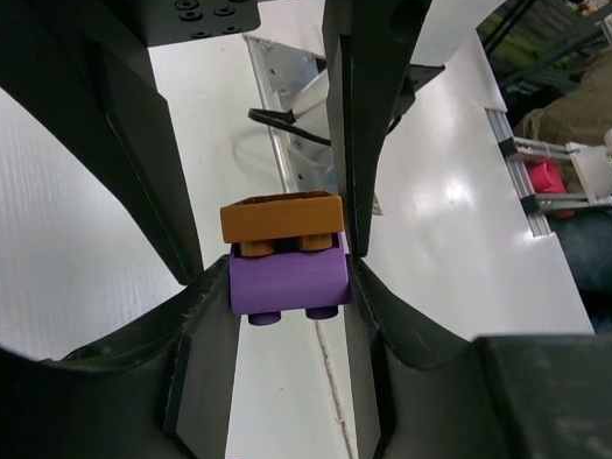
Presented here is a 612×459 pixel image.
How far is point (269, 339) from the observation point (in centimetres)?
37.3

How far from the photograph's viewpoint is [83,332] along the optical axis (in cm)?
29.0

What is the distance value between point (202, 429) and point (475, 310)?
1.731ft

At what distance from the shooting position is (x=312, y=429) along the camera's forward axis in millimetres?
371

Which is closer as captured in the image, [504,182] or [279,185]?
[279,185]

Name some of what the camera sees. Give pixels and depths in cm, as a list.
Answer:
- purple lego (288,281): 12.2 cm

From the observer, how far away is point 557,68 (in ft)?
9.30

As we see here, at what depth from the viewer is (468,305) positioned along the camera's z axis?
1.833 ft

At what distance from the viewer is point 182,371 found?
0.08 metres

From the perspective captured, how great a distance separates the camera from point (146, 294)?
322 mm

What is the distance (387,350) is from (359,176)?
0.06 m

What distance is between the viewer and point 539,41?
12.638ft

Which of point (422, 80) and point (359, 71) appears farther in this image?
point (422, 80)

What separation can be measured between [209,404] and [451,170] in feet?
1.99

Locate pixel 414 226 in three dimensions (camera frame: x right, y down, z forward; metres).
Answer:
(0.130, -0.004, 0.544)

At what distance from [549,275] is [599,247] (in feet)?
0.89

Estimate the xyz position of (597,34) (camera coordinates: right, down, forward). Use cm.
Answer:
(176.0, -117.8, 265.7)
